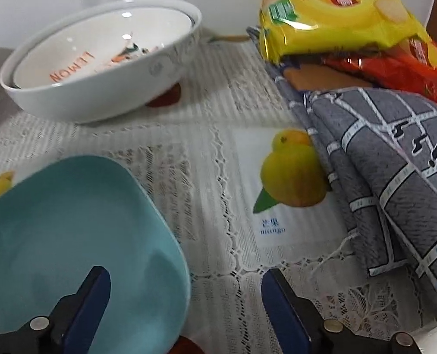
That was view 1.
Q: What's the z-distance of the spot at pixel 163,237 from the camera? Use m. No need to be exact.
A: 0.13 m.
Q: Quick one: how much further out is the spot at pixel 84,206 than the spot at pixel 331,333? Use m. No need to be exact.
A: 0.09 m.
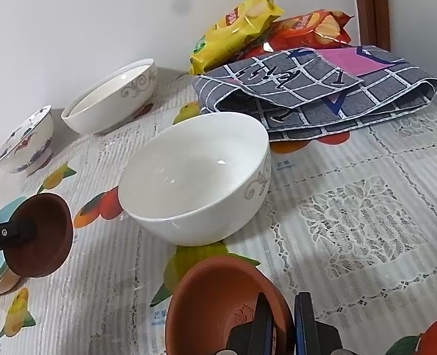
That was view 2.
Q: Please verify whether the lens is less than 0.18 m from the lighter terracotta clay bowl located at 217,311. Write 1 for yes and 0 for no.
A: 1
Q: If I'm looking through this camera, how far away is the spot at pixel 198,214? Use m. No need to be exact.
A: 0.17 m.
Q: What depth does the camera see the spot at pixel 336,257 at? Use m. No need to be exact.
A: 0.18 m.
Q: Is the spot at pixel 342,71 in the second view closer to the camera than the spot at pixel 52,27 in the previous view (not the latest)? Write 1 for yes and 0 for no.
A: 0
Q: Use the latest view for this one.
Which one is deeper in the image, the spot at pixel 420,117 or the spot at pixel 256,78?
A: The spot at pixel 256,78.
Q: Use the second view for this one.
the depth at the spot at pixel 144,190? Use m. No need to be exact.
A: 0.24 m.
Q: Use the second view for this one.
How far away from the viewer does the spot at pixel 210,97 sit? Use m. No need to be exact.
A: 0.28 m.
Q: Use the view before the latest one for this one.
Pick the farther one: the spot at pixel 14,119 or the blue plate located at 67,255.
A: The spot at pixel 14,119.
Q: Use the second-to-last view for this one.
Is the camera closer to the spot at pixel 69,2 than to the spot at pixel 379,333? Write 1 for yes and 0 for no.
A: 0
